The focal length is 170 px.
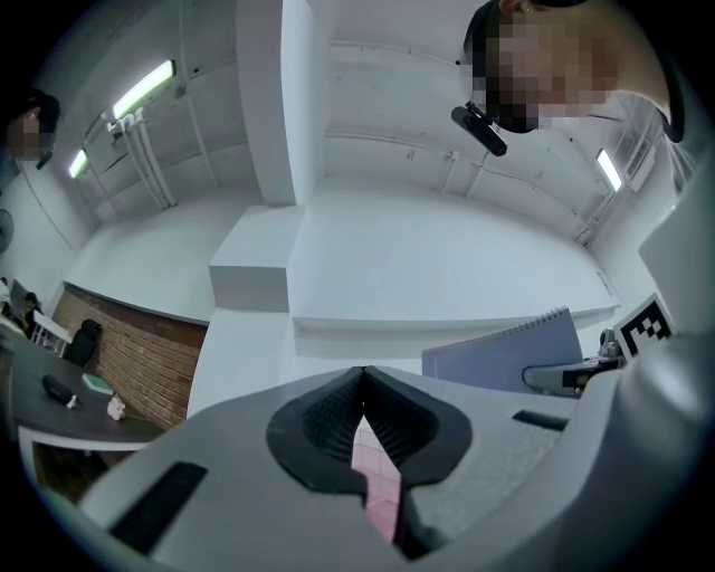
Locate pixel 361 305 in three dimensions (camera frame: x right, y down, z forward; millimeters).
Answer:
(15, 106, 809)

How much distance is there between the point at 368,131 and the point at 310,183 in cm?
95.7

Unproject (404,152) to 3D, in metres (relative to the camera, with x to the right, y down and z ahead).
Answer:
(0.485, -1.365, 1.460)

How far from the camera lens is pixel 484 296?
0.899 metres

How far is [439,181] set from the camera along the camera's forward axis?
1.669m

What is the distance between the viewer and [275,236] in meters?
0.786

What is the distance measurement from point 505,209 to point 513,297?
5.821 ft

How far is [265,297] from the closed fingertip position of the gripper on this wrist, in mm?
731

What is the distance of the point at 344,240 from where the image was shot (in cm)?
107.6

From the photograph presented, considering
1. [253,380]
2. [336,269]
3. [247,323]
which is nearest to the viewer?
[253,380]

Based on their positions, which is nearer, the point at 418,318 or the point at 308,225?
the point at 418,318

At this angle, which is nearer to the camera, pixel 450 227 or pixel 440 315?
pixel 440 315

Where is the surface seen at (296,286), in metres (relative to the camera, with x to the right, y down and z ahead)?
(-0.301, 0.014, 0.795)

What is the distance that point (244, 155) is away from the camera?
54.30 inches

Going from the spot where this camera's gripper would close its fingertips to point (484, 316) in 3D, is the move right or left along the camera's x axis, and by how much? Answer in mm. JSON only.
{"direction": "right", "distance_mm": 702}

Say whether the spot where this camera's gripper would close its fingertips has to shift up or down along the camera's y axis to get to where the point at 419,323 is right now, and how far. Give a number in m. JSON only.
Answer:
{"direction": "down", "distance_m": 0.148}

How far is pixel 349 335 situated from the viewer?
0.872m

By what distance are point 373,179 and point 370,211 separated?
28.61 inches

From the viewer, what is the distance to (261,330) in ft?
2.192

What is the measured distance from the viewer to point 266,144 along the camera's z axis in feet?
2.166

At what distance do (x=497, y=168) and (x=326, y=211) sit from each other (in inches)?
81.07

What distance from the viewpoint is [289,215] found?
0.907 meters

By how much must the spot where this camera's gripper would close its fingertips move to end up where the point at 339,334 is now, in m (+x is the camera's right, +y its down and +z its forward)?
(-0.110, 0.218, 0.760)

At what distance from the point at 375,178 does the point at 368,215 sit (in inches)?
30.78

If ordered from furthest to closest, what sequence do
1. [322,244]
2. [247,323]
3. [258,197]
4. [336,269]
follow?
[258,197], [322,244], [336,269], [247,323]

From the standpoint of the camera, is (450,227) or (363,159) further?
(363,159)

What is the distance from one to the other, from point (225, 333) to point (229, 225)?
102.3cm
